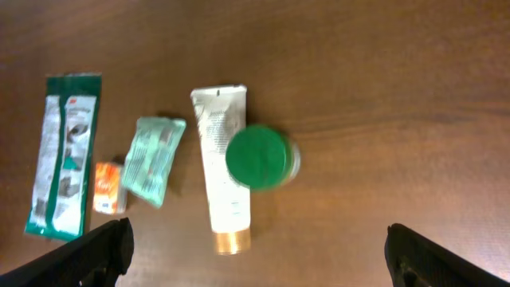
the green-lidded jar axial distance ahead of gripper: 0.157 meters
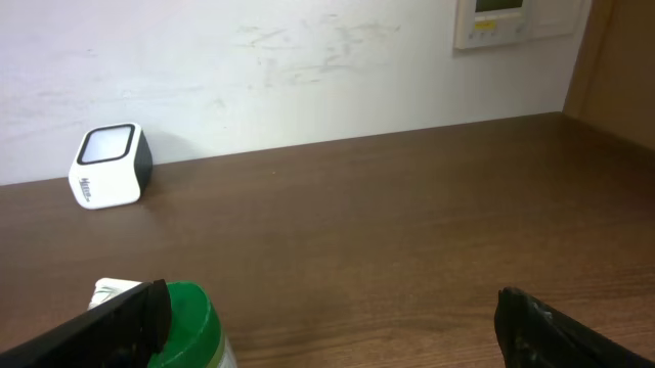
the green-lidded jar axial distance ahead of gripper: 0.060 meters
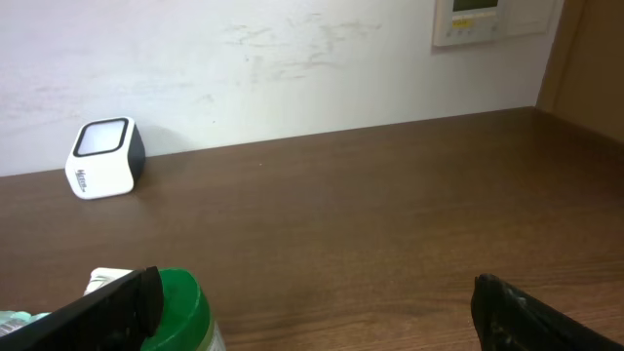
the green-lidded jar axial distance ahead of gripper: 0.060 meters
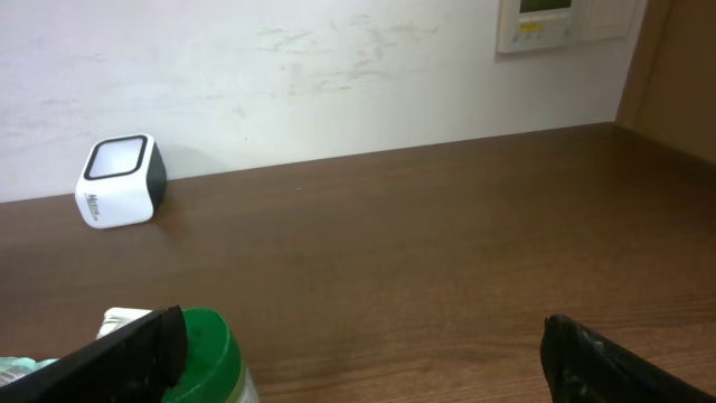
the green-lidded jar axial distance ahead of gripper: 0.060 meters
